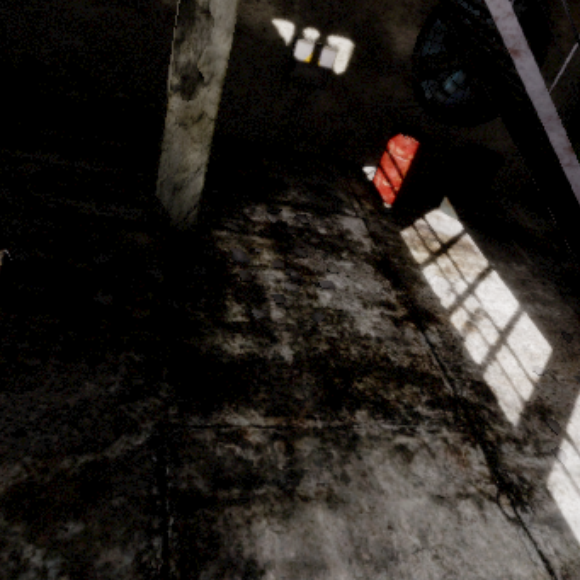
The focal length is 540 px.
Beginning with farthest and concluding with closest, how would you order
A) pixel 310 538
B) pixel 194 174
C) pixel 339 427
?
1. pixel 194 174
2. pixel 339 427
3. pixel 310 538

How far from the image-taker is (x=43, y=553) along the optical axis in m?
3.11

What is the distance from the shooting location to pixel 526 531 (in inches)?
165

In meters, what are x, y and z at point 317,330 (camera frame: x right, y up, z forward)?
(0.29, -0.44, 5.48)

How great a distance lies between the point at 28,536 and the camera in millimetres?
3168

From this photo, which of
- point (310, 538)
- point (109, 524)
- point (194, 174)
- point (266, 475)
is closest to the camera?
point (109, 524)

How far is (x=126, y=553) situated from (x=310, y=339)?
2.68m

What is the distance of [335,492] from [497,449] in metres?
1.77

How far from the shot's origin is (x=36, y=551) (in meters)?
3.11

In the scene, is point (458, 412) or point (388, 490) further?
point (458, 412)

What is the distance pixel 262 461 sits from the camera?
404 centimetres

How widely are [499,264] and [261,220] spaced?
357 cm

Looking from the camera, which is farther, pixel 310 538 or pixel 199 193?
pixel 199 193

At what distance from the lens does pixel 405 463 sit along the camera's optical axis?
14.4ft

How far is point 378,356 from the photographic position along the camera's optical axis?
17.8 ft

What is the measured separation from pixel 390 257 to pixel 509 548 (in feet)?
12.9

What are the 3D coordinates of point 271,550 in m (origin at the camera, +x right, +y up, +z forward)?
(-0.12, -1.74, 3.49)

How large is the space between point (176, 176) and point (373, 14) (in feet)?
13.9

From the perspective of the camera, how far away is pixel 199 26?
16.3 ft

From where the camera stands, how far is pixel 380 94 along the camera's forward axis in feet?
28.6

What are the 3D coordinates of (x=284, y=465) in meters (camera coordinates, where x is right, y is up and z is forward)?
(-0.03, -1.35, 4.07)

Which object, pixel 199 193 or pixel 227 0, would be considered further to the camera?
pixel 199 193

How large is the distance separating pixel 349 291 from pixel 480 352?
1617 millimetres
